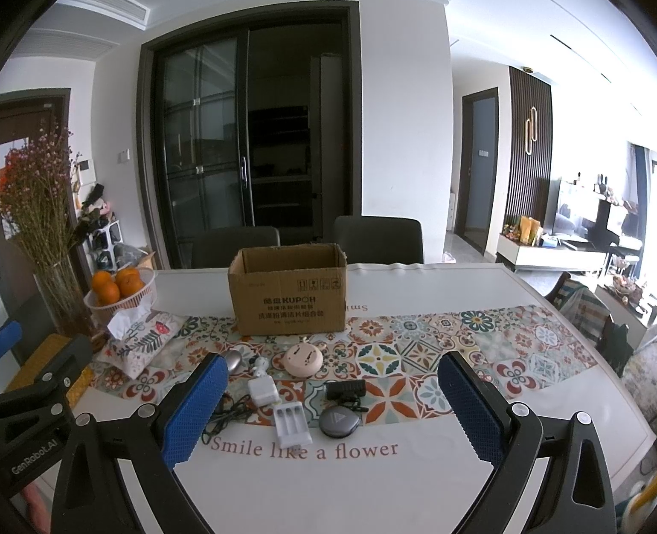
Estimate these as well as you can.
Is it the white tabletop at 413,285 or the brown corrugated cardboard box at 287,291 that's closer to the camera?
The brown corrugated cardboard box.
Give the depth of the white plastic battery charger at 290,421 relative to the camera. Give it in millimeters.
Around 345 millimeters.
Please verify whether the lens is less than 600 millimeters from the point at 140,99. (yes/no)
No.
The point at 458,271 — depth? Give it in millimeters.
Around 818 millimeters.
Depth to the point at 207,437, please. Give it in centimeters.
Around 30.9 centimeters.
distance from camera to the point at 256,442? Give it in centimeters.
Around 31.3 centimeters.
